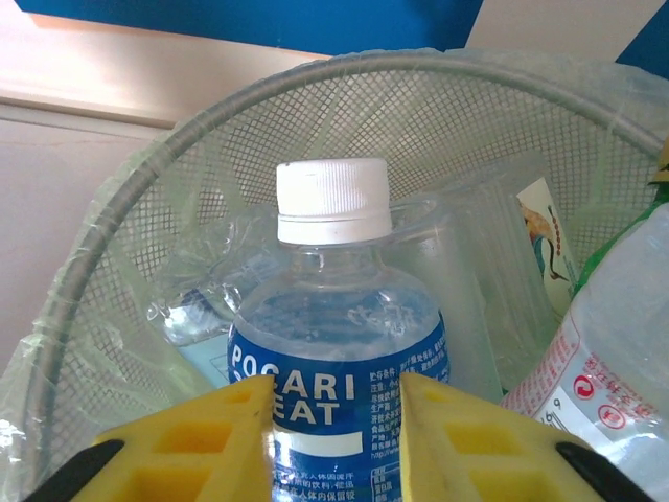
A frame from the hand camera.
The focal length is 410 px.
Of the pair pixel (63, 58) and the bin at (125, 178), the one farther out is pixel (63, 58).
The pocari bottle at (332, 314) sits 9.8 centimeters from the camera.
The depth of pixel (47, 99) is 50.9 centimeters.
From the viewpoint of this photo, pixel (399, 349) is 9.3 centimeters away.
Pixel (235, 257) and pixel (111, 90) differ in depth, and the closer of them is pixel (235, 257).
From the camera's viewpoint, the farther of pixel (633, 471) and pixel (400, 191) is pixel (400, 191).
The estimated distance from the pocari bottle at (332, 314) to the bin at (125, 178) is 10.2 centimeters.
